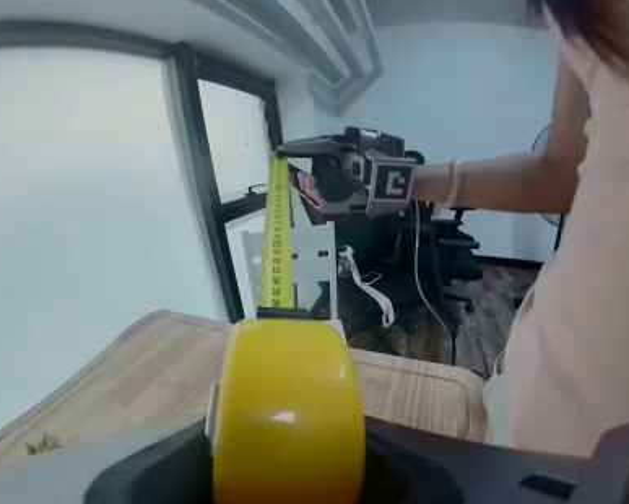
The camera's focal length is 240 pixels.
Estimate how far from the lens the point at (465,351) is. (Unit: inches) Approximately 54.3 inches
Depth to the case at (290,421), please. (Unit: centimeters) Approximately 5.9 centimeters
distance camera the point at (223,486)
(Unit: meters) Approximately 0.048 meters
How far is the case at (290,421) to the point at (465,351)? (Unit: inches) Approximately 68.0 inches
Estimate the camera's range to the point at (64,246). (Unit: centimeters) Approximately 57.0 centimeters
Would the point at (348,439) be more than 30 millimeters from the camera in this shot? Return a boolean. True
